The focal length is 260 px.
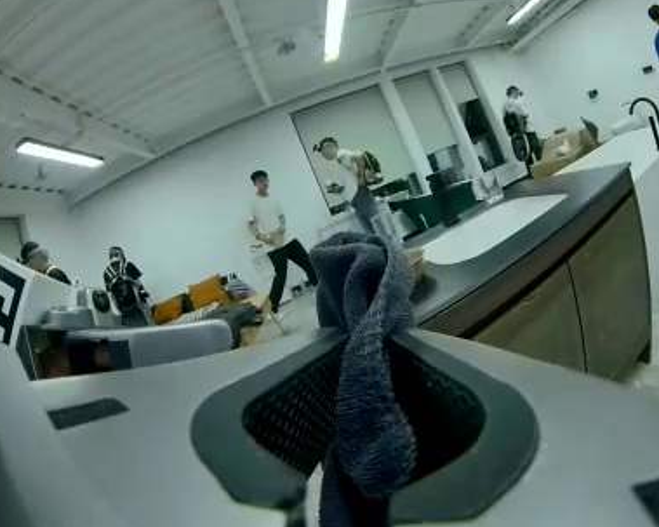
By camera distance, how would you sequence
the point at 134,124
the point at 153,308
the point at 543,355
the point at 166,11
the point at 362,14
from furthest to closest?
1. the point at 153,308
2. the point at 134,124
3. the point at 362,14
4. the point at 166,11
5. the point at 543,355

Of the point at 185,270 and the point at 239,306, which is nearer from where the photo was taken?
the point at 239,306

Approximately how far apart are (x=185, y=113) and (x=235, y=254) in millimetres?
2116

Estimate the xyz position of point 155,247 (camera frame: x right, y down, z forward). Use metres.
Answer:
(-2.694, -0.134, 3.821)

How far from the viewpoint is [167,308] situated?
375.6cm

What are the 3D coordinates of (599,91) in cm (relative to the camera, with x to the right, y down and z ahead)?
(449.7, -263.0, 235.0)

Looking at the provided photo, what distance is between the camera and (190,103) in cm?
282.5

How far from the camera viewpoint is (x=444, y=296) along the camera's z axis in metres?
0.431

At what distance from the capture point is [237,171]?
145.93 inches

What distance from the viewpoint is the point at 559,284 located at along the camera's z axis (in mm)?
425

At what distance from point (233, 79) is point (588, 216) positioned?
361.4cm

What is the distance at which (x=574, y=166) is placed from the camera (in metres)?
1.234

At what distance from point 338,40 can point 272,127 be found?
5.975 feet

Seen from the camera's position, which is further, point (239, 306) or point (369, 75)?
point (369, 75)

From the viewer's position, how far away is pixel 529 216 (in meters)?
0.535

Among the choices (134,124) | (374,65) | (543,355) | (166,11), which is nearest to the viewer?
(543,355)

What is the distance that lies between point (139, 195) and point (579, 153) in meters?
6.088

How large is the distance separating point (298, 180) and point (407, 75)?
8.675 feet

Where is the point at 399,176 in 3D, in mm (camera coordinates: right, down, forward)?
(1117, -1387, 3963)

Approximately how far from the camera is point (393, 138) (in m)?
3.830

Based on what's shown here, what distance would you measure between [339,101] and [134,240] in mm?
3949

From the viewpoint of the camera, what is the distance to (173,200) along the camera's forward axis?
3.714 metres

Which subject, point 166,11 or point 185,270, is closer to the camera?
point 166,11
